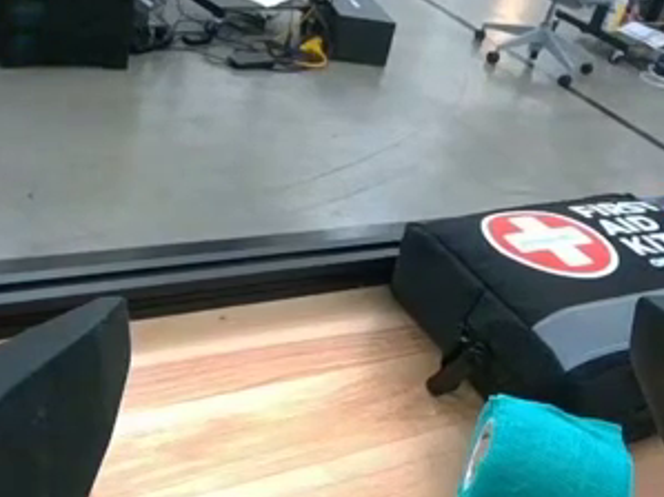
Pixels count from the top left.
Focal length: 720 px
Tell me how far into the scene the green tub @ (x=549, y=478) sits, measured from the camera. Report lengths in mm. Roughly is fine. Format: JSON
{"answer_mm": 259}
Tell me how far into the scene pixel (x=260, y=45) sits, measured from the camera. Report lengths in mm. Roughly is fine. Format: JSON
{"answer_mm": 3144}
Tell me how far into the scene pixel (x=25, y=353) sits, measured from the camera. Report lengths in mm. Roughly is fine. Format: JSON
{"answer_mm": 84}
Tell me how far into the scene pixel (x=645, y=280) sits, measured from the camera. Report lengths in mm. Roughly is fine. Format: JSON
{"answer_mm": 339}
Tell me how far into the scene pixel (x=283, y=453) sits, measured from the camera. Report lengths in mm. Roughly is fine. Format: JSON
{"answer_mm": 294}
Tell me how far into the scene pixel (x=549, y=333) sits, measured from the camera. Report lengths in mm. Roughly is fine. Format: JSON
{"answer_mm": 300}
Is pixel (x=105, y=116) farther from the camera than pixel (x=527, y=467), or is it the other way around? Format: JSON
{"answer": "pixel (x=105, y=116)"}
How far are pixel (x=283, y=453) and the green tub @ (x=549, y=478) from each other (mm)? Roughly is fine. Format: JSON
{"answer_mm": 102}
